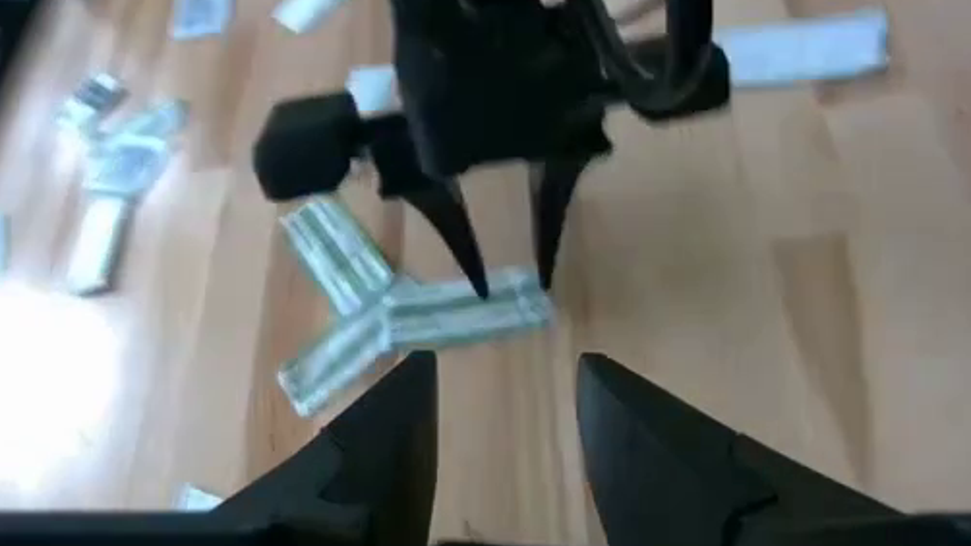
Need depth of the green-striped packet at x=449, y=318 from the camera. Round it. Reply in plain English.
Approximately 32 cm.

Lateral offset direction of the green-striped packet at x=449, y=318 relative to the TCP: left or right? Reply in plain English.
My answer: left.

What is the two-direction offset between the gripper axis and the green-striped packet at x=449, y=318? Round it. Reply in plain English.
Shift 1 cm left and 7 cm down.

